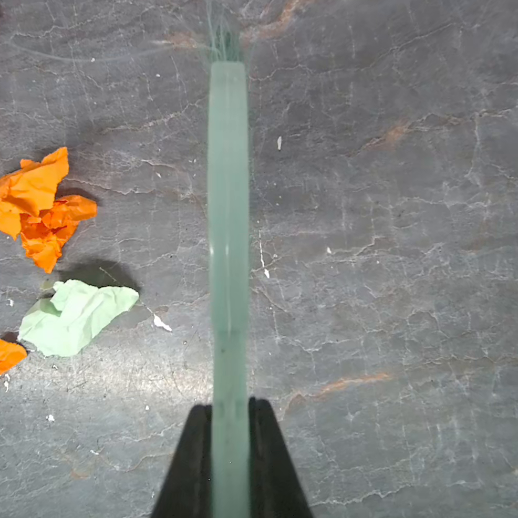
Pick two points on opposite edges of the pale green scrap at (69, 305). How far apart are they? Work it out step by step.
Physical span ≈ 4.4 cm
Endpoints: (53, 286), (95, 336)
Span in the image = sqrt((95 - 53)^2 + (336 - 286)^2) = 65 px
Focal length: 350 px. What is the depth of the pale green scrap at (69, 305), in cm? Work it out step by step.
Depth = focal length * physical span / span in the image = 350 * 4.4 / 65 = 23.7 cm
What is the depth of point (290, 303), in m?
0.260
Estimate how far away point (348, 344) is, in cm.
26.2
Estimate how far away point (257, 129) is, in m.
0.255
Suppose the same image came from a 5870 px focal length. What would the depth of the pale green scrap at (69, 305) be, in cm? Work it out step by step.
Depth = focal length * physical span / span in the image = 5870 * 4.4 / 65 = 397.4 cm
